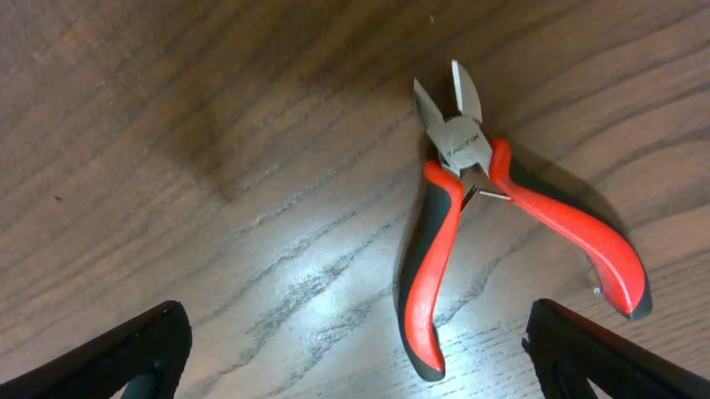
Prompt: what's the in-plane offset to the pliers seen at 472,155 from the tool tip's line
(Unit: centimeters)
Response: 3.4 right; 3.9 up

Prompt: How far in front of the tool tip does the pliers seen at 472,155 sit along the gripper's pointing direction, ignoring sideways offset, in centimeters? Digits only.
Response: 2.7

